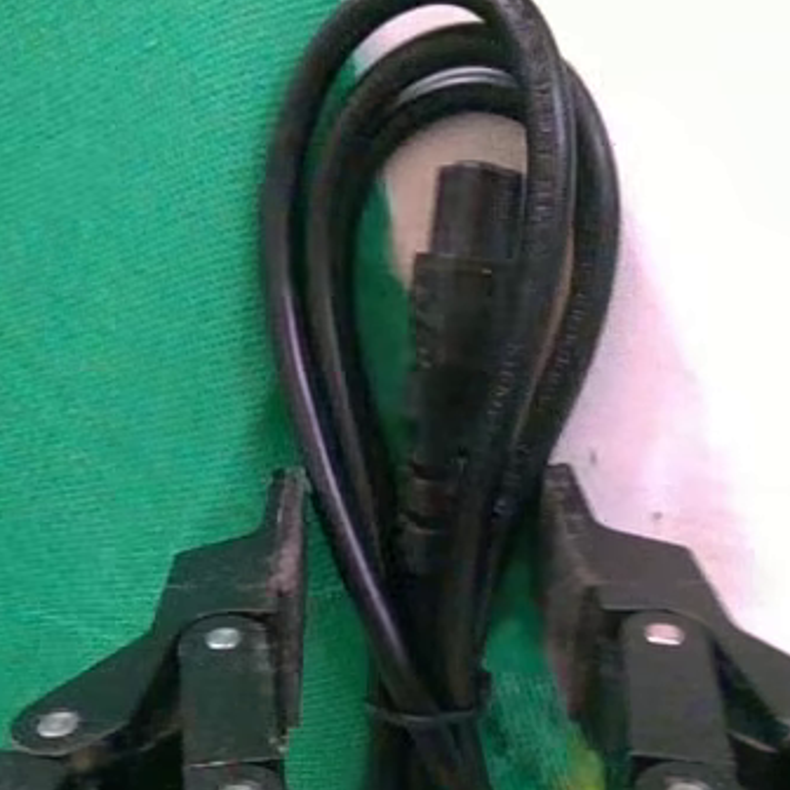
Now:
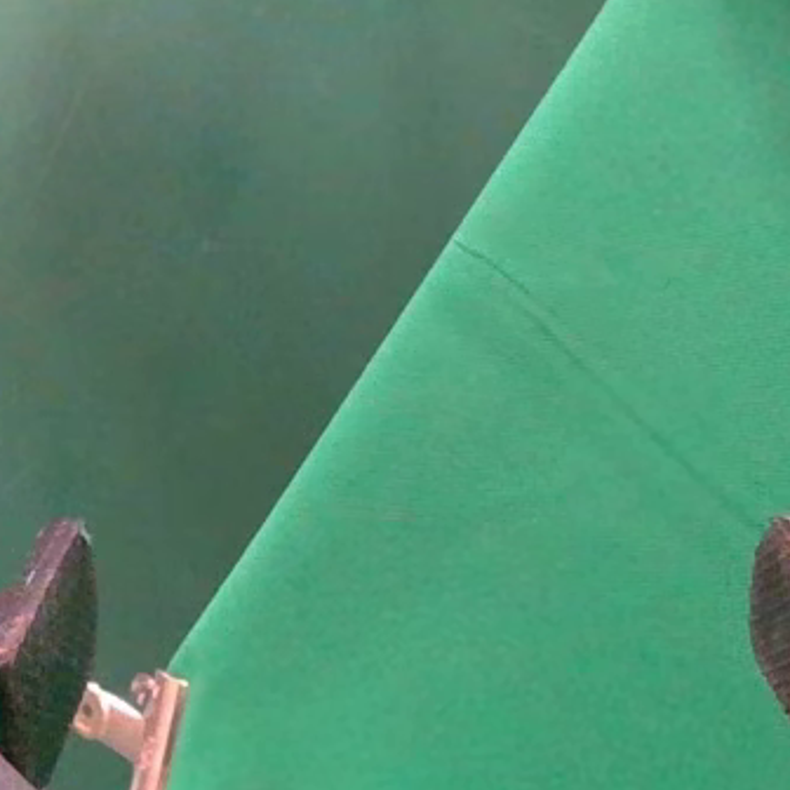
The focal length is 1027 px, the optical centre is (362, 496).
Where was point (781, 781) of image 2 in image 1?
out of view
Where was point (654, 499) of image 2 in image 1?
out of view
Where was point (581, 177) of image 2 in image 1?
out of view
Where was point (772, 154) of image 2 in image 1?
out of view
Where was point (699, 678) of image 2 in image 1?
out of view
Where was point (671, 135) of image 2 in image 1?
out of view
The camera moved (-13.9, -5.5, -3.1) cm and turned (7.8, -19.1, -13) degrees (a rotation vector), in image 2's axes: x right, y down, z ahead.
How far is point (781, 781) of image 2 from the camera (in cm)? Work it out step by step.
Same point in image 1: out of view, so can't triangulate
Estimated depth ≈ 28.3 cm
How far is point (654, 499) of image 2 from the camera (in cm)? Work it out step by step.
Same point in image 1: out of view, so can't triangulate
Estimated depth ≈ 30.5 cm
